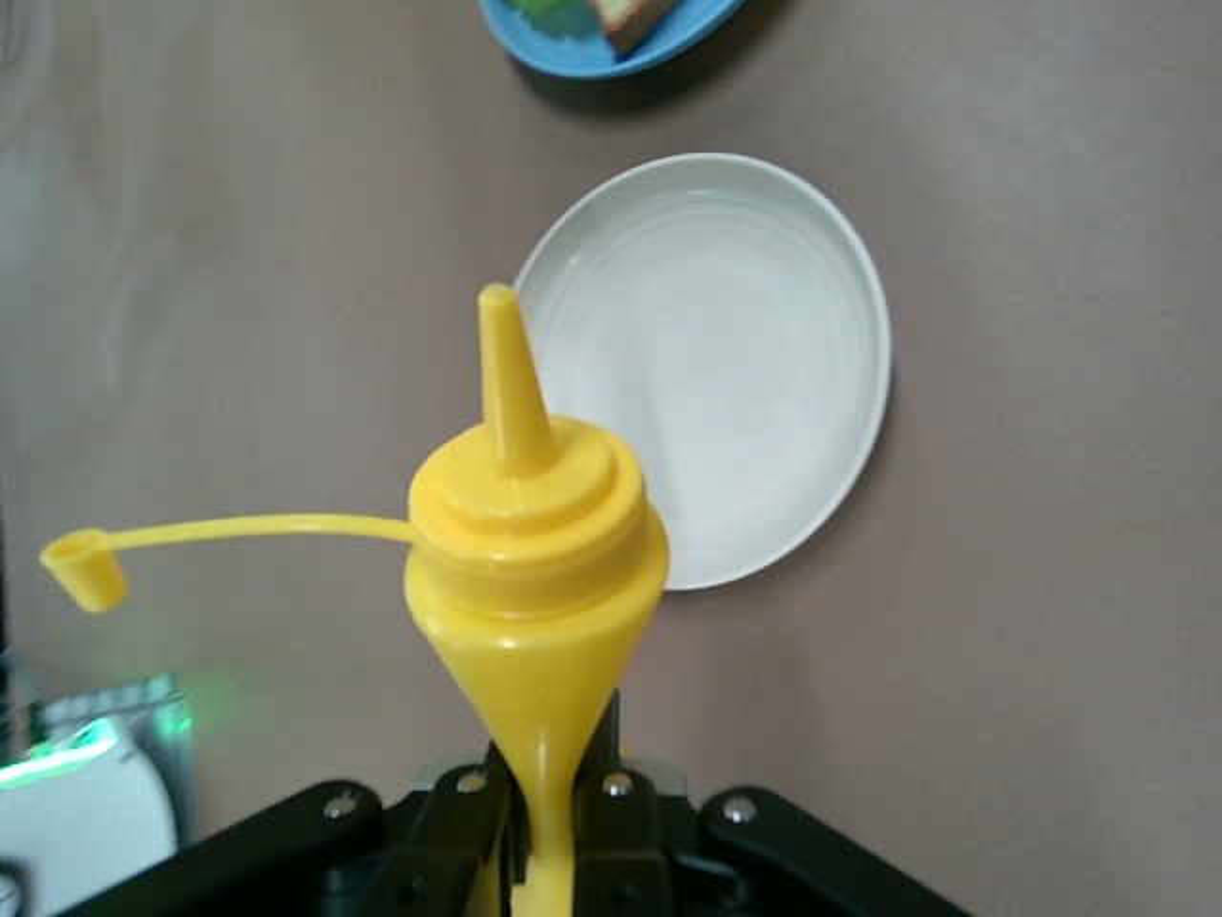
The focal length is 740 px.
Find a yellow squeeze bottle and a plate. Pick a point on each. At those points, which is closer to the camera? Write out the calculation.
Yellow squeeze bottle: pixel (541, 558), depth ≈ 10.8 cm
Plate: pixel (707, 306), depth ≈ 35.0 cm
Compare the depths: 10.8 < 35.0
Closer: yellow squeeze bottle
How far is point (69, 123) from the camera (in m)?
0.680
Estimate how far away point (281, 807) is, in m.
0.111
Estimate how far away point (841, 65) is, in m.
0.330
